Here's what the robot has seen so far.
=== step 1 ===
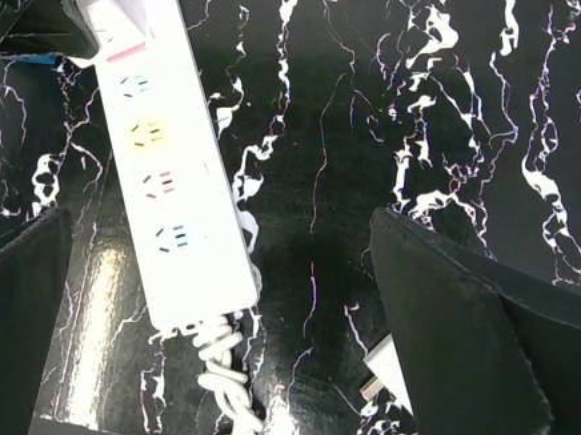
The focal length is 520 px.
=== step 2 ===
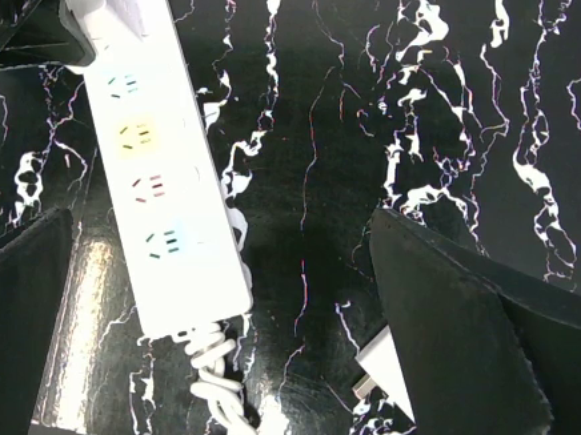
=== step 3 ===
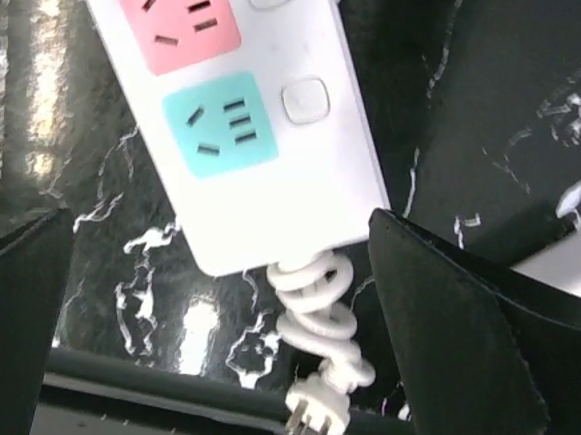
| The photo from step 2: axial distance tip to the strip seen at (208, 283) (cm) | 8.4 |
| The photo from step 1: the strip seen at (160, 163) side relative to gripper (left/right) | left |
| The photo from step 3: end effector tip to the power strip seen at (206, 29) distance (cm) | 6.5 |
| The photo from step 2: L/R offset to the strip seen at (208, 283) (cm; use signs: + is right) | -1.0 |
